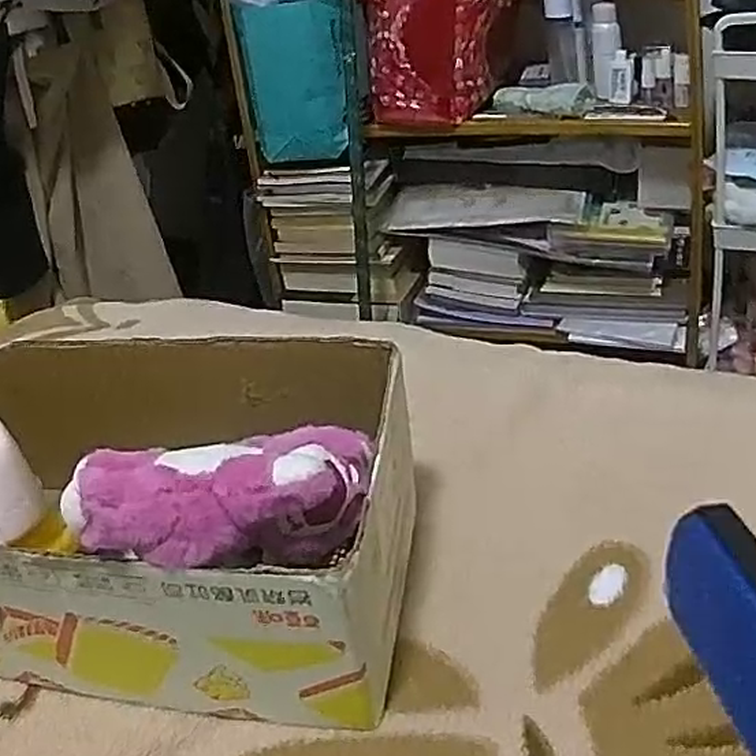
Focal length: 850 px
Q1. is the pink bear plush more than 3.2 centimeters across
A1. Yes.

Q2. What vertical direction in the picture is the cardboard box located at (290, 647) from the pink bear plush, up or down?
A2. Down.

